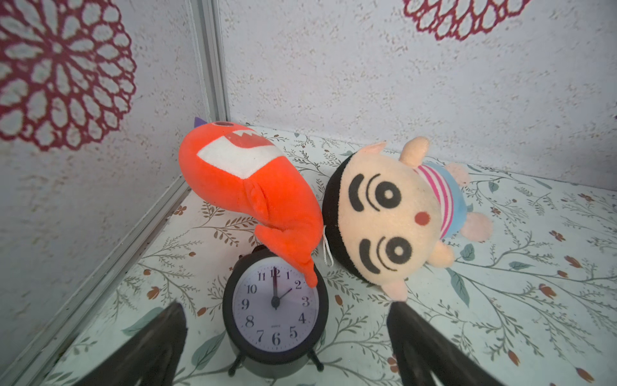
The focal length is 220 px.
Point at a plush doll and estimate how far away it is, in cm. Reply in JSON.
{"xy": [395, 205], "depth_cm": 16.9}
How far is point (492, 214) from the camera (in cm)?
29.6
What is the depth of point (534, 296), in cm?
21.9
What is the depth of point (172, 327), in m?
0.08
